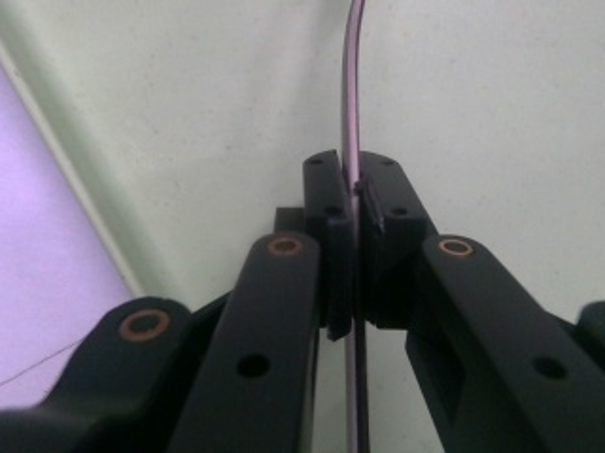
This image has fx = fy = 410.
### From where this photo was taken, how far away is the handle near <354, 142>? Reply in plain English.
Maybe 10.2 cm.

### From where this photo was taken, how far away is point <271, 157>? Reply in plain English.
Maybe 11.8 cm.

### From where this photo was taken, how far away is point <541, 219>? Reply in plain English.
Maybe 13.0 cm.

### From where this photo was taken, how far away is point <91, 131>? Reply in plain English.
Maybe 11.0 cm.

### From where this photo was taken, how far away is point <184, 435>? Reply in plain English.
Maybe 4.4 cm.

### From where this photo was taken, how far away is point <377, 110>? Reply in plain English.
Maybe 12.3 cm.

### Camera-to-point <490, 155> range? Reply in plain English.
It's roughly 12.8 cm from the lens.

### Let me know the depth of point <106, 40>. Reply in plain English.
Roughly 11.3 cm.

